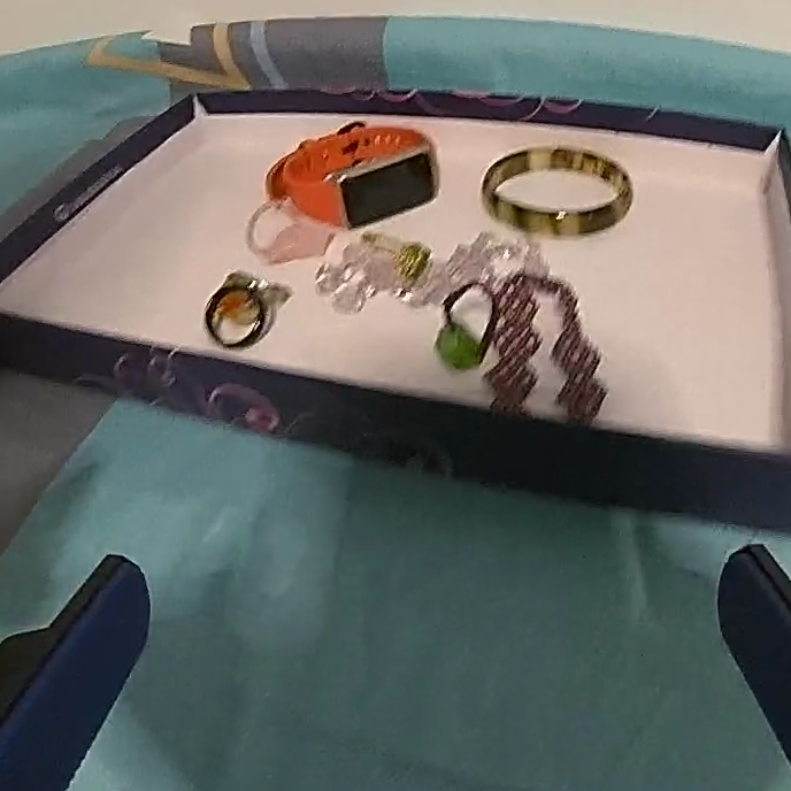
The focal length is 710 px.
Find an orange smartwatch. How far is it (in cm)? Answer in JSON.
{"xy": [365, 173], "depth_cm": 26.6}
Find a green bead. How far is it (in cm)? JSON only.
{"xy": [460, 350], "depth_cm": 21.3}
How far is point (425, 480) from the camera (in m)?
0.188
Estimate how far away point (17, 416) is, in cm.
21.9
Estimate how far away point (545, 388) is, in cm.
20.6
